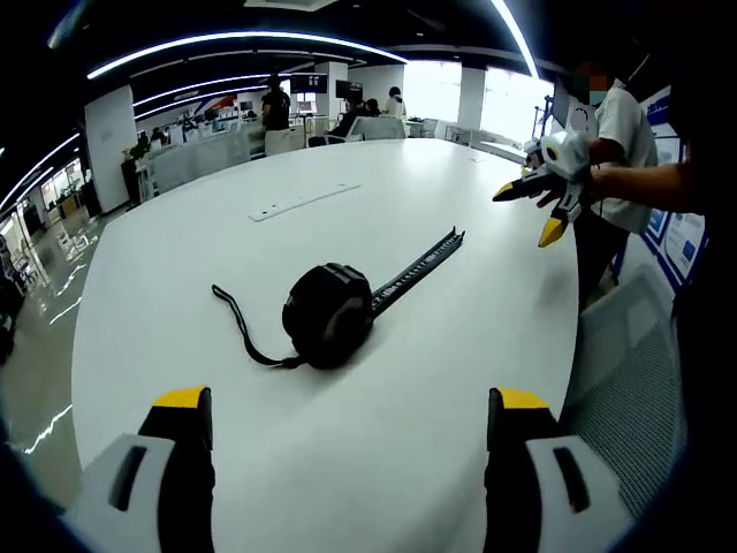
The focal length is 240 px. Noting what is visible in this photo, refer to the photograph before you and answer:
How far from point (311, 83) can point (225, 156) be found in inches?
122.49

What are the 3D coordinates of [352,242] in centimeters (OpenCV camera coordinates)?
(-1.2, -6.1, 39.7)

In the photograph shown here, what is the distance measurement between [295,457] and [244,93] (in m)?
7.232

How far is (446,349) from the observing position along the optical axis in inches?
9.61

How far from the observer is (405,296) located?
0.304 meters

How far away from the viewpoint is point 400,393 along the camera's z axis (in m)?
0.206

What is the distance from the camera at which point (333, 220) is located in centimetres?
45.5

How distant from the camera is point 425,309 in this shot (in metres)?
0.288

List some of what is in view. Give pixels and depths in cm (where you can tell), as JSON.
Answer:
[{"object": "case", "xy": [328, 315], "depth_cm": 19.1}, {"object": "person", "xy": [616, 138]}]

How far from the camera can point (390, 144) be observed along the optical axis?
1248 mm

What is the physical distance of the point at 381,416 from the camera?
0.189 meters

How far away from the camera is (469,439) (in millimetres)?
167

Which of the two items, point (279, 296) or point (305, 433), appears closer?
point (305, 433)

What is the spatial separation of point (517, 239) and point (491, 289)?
0.226m

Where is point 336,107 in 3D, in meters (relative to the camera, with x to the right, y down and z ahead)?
(-0.484, -3.553, 4.114)

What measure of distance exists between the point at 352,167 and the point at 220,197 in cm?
44.6

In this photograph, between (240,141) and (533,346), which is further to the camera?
(240,141)

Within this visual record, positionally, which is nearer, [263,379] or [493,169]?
[263,379]
